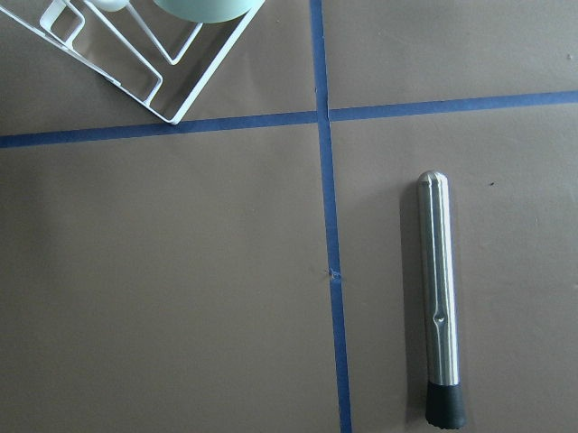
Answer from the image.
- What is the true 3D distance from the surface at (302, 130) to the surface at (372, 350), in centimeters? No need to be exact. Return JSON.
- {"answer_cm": 19}
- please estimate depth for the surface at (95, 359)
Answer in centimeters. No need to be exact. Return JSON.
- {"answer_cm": 36}
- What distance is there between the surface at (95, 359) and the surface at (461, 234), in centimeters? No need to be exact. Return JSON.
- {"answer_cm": 33}
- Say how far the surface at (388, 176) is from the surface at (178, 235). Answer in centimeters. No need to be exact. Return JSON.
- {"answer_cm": 18}
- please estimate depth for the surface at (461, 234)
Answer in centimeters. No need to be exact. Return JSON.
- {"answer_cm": 35}
